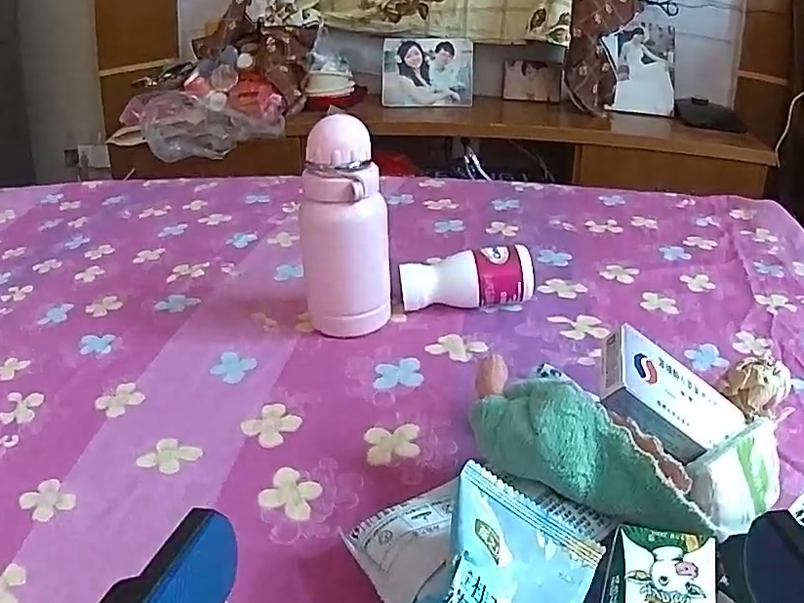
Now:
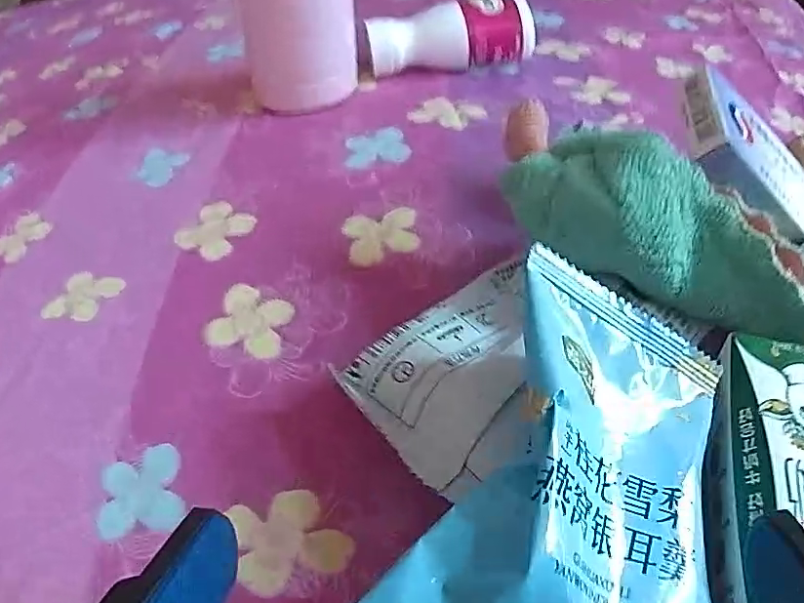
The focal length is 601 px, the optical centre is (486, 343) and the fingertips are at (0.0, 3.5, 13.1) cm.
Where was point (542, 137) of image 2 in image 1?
[498, 383]
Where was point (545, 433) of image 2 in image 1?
[452, 575]
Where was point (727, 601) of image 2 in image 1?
out of view
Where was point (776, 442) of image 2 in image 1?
[632, 599]
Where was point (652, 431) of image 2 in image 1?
[539, 585]
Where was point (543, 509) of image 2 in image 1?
out of view
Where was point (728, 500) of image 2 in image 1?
out of view
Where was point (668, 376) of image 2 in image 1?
[559, 551]
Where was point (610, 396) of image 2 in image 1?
[510, 560]
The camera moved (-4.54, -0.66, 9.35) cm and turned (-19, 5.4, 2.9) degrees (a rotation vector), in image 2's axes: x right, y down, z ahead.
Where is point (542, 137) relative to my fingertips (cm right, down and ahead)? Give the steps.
Match in image 1: (498, 383)
Lens distortion: small
Corrected for the turn = (498, 383) rotated by (19, -5.4, -2.9) degrees = (437, 180)
Shift in x = 437 − 542 = -105 px
Pixels from centre = 437 − 486 = -49 px
Depth = (focal length × move right − pixels from centre × move ahead) / shift = (601 × (-4.54) − (-49) × 9.35) / (-105) = (-2728.54 − (-458.15)) / (-105) = -2270.39 / (-105) = 21.6 cm
Right of the camera ≈ 2.1 cm
Down from the camera ≈ -7.8 cm
Offset = (right, down, depth) − fingertips = (2.1, -7.8, 21.6) − (0.0, 3.5, 13.1) = (2.1, -11.3, 8.5) cm
Between the fingers? no
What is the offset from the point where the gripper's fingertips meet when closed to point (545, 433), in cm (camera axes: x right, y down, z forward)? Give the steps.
Match in image 1: (452, 575)
Lens distortion: small
Corrected for the turn = (452, 575) rotated by (19, -5.4, -2.9) degrees = (405, 369)
Shift in x = 405 − 545 = -140 px
Pixels from centre = 405 − 486 = -81 px
Depth = (focal length × move right − pixels from centre × move ahead) / shift = (601 × (-4.54) − (-81) × 9.35) / (-140) = (-2728.54 − (-757.35)) / (-140) = -1971.19 / (-140) = 14.1 cm
Right of the camera = (x − centre x) × depth / focal length = (545 − 486) × 14.1 / 601 = 1.4 cm
Down from the camera = (y − centre y) × depth / focal length = (433 − 343) × 14.1 / 601 = 2.1 cm
Offset = (right, down, depth) − fingertips = (1.4, 2.1, 14.1) − (0.0, 3.5, 13.1) = (1.4, -1.4, 1.0) cm
Between the fingers? maybe
